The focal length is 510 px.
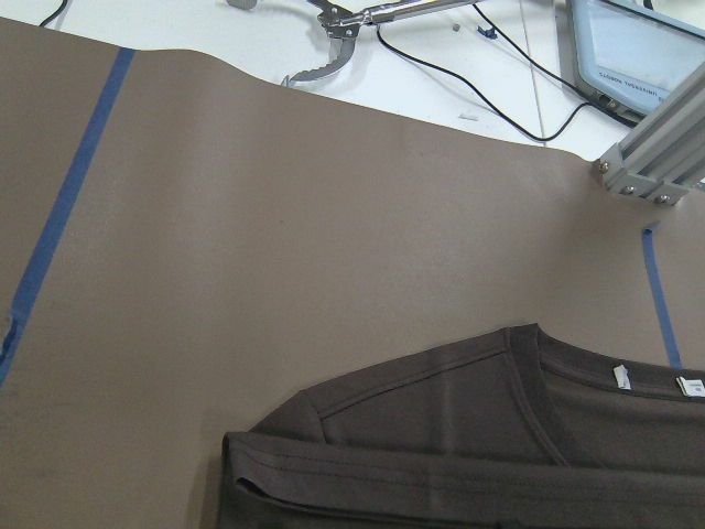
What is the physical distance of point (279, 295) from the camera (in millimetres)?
295

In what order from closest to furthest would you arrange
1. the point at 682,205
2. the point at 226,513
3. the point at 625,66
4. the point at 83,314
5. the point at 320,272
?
1. the point at 226,513
2. the point at 83,314
3. the point at 320,272
4. the point at 682,205
5. the point at 625,66

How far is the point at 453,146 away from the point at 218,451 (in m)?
0.271

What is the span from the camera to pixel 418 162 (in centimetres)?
37.4

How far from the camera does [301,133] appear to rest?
0.357 meters

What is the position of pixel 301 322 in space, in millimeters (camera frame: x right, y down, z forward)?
(-29, 31, 291)

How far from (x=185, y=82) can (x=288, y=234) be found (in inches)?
5.26

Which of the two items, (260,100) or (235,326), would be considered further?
(260,100)

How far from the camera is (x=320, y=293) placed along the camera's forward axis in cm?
30.3

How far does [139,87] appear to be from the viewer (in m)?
0.338

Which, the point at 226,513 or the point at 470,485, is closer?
the point at 226,513

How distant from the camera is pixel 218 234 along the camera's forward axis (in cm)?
30.3

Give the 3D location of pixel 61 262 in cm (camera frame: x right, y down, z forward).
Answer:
(-15.4, -0.2, 27.1)

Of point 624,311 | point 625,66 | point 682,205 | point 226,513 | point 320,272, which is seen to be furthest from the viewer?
point 625,66

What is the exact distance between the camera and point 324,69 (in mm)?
534

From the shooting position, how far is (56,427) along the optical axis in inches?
9.26

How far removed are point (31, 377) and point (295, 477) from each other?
0.134m

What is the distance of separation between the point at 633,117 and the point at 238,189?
543 millimetres

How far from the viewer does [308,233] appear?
1.052 ft

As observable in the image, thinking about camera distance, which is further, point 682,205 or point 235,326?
point 682,205

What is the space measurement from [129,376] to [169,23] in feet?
1.348

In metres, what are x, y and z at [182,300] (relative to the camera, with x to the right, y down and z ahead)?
(-0.093, 0.018, 0.279)

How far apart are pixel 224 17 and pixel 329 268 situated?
0.376 m
